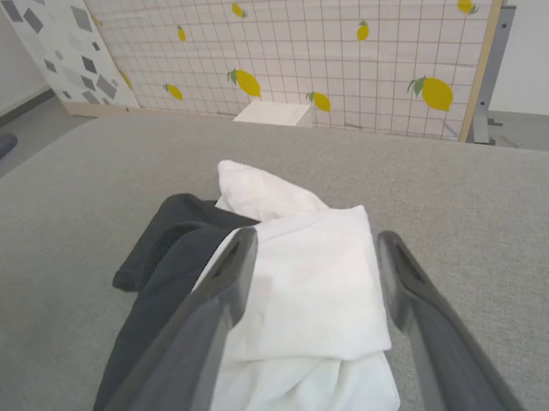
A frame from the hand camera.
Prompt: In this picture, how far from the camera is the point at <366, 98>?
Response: approx. 89.5 cm

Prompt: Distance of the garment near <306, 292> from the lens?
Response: approx. 20.2 cm

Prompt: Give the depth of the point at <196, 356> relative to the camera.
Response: approx. 6.8 cm

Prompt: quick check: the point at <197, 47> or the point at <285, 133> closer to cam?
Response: the point at <285, 133>

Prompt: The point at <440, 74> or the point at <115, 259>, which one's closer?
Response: the point at <115, 259>

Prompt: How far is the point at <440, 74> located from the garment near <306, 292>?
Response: approx. 79.5 cm

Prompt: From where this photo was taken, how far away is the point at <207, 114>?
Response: approx. 123.0 cm

